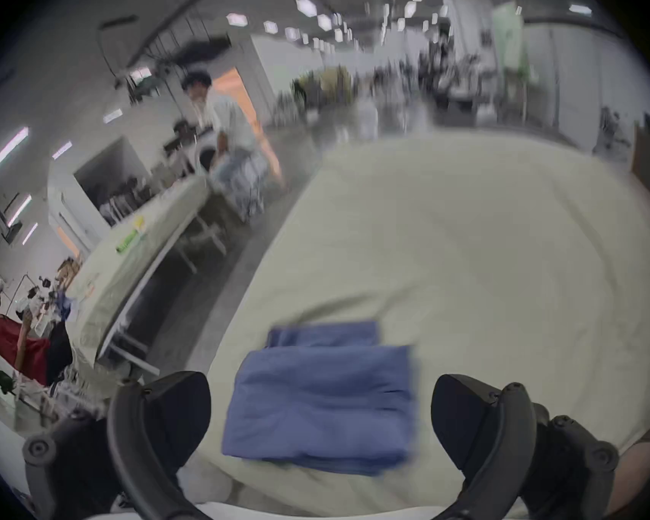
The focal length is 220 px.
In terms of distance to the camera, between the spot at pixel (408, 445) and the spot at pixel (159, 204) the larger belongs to the spot at pixel (159, 204).
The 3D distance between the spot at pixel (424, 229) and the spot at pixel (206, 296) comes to 134.0 cm.
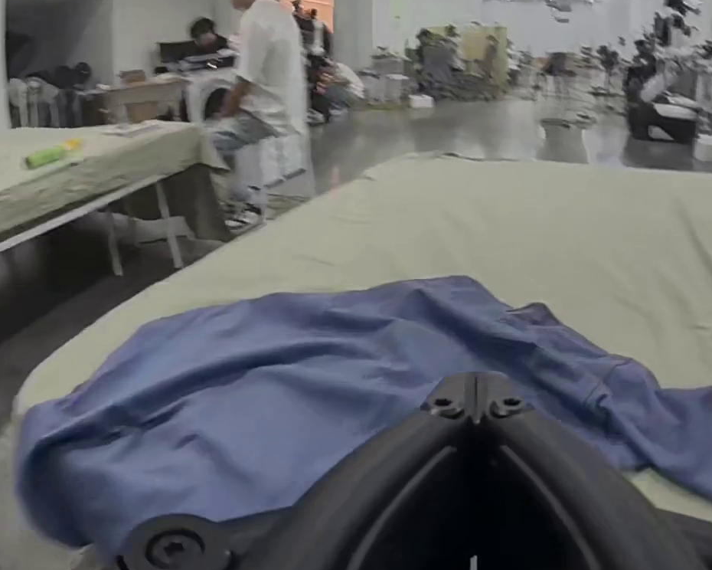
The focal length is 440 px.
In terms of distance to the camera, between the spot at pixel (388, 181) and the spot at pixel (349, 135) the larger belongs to the spot at pixel (349, 135).
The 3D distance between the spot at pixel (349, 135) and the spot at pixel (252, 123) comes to 264.8 cm.
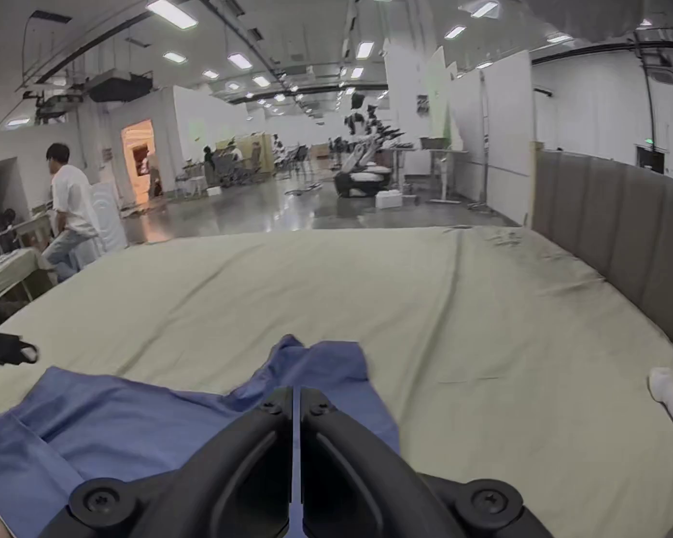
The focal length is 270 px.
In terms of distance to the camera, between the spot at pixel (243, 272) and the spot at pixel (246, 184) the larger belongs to the spot at pixel (246, 184).
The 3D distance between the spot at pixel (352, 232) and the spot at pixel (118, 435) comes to 94.6 cm.
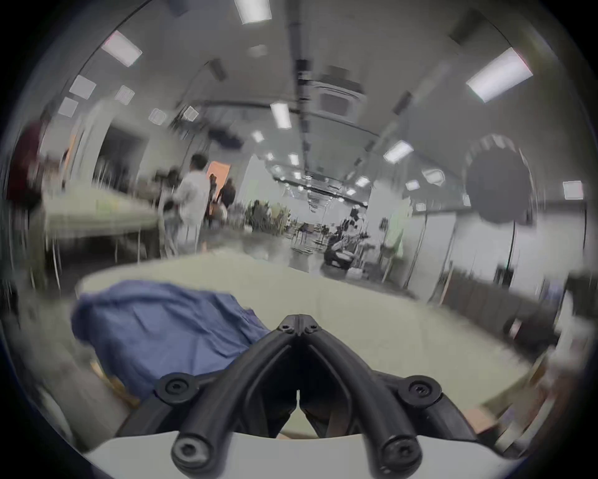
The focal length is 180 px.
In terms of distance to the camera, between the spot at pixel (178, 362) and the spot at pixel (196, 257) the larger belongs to the spot at pixel (196, 257).
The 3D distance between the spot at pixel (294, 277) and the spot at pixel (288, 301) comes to 37.2 cm.
